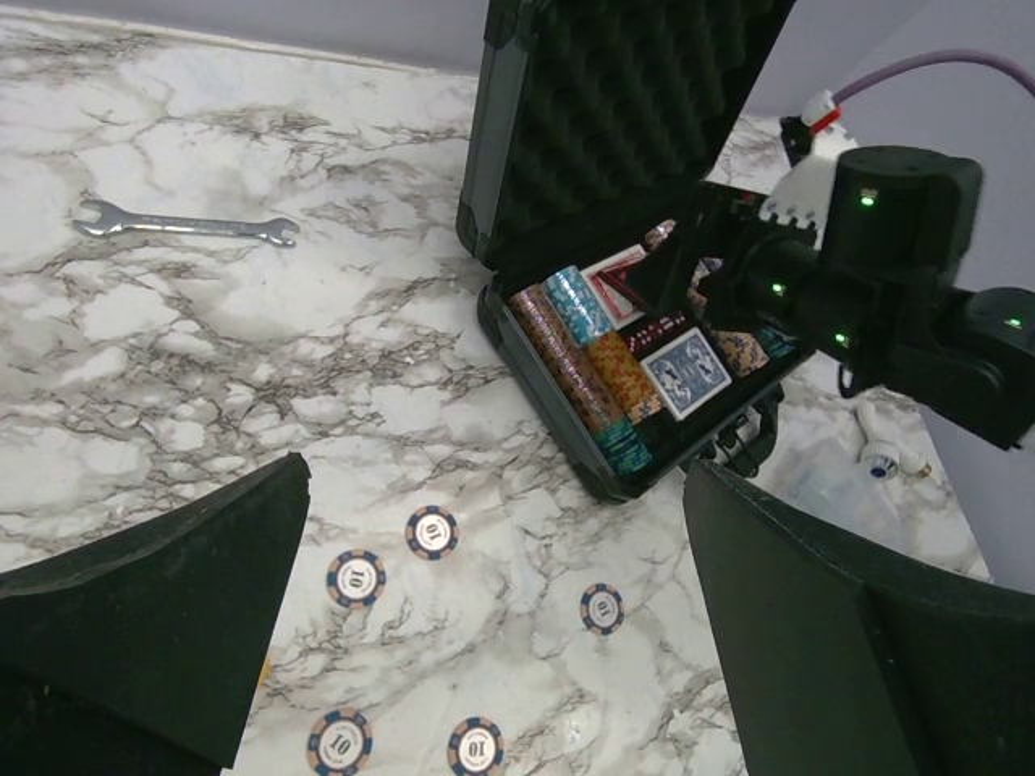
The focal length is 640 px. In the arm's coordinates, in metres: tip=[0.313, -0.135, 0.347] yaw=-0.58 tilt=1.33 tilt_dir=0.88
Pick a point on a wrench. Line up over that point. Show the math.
Wrench: at (114, 222)
Where the gripper would land: (304, 609)
Error right in the image ~ -0.171 m
Error up in the image ~ 0.259 m
Image right, in the arm's axes = (cos(yaw), sin(yaw)) = (cos(-0.58), sin(-0.58)) = (0.836, -0.548)
Image up, in the arm's axes = (-sin(yaw), cos(yaw)) = (0.548, 0.836)
Move = error right * image right + error up * image up = -0.171 * (0.836, -0.548) + 0.259 * (0.548, 0.836) = (-0.001, 0.310) m
Target = tip + move = (0.313, -0.135) + (-0.001, 0.310) = (0.312, 0.175) m
Length of the move = sqrt((-0.001)**2 + 0.310**2) = 0.310 m
Lined up before the move (within 0.02 m)? 0.310 >= 0.02, so no
